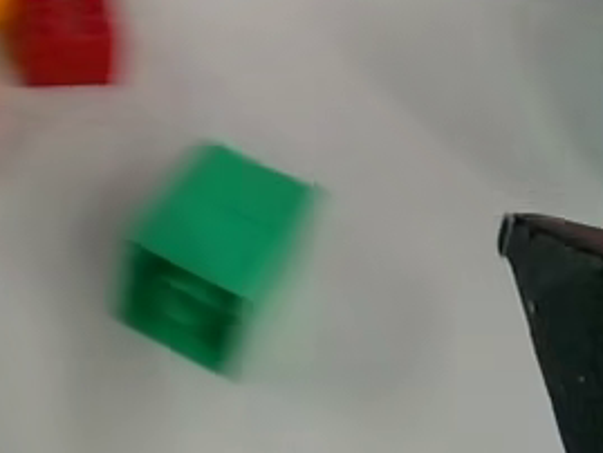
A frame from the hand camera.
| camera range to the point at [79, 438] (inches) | 8 |
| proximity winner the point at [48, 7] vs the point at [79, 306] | point at [79, 306] |
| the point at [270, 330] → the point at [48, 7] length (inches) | 5 |
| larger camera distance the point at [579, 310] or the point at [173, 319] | point at [173, 319] |
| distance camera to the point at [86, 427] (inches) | 8 |
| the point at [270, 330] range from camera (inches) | 9 |
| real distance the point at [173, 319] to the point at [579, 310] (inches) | 5 |
